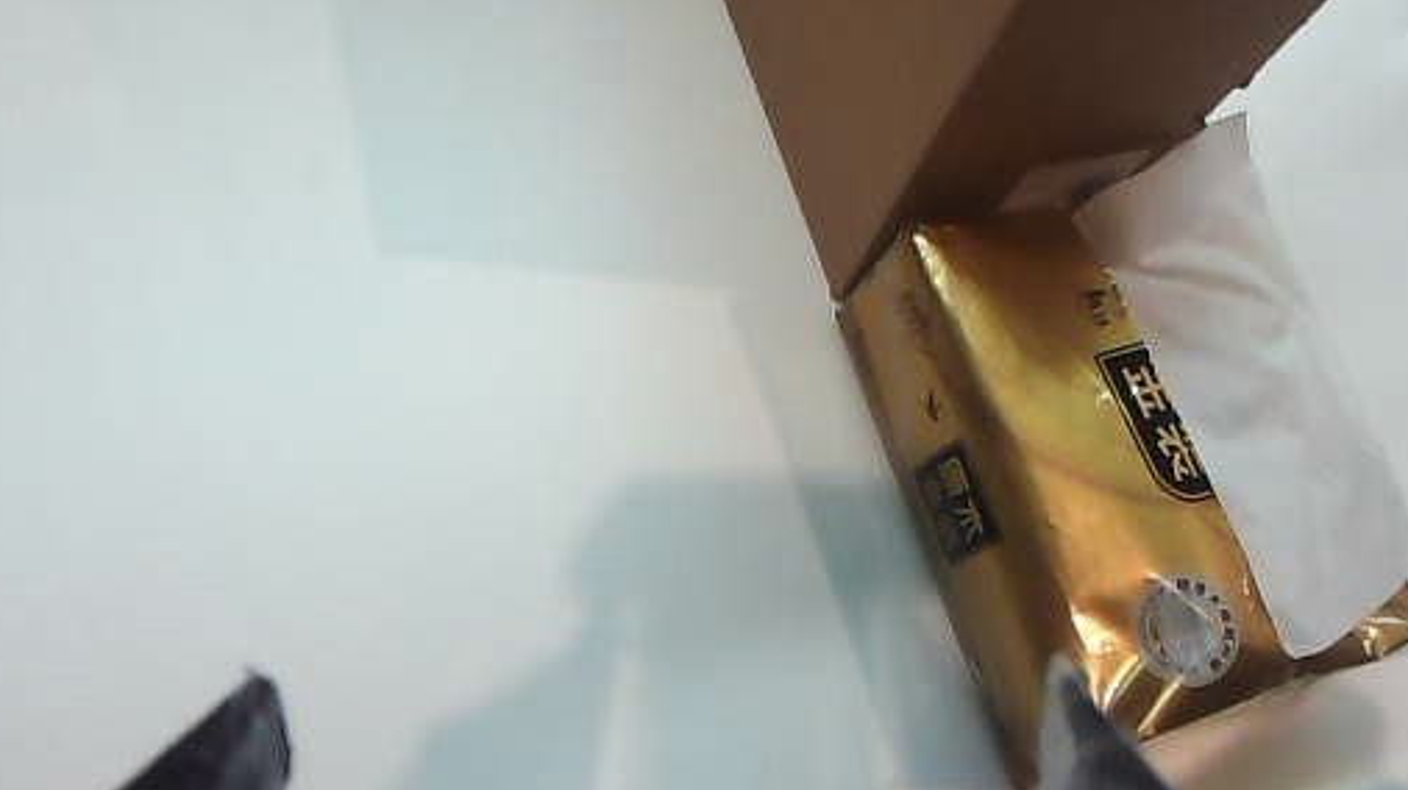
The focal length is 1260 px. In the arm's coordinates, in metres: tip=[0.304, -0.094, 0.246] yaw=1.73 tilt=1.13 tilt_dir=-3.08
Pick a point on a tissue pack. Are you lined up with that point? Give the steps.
Tissue pack: at (1122, 499)
Spot straight below the gripper: below the picture
Offset right in the picture ~ 0.125 m
Offset up in the picture ~ 0.094 m
Picture right, in the arm's axes = (cos(yaw), sin(yaw)) = (cos(1.73), sin(1.73)) = (-0.159, 0.987)
Picture up, in the arm's axes = (-sin(yaw), cos(yaw)) = (-0.987, -0.159)
Move = offset right * picture right + offset up * picture up = 0.125 * (-0.159, 0.987) + 0.094 * (-0.987, -0.159) = (-0.113, 0.108) m
New position = tip + move = (0.304, -0.094) + (-0.113, 0.108) = (0.191, 0.014) m
Length of the move = sqrt((-0.113)**2 + 0.108**2) = 0.156 m
Lined up (within 0.02 m)? 0.156 >= 0.02, so no
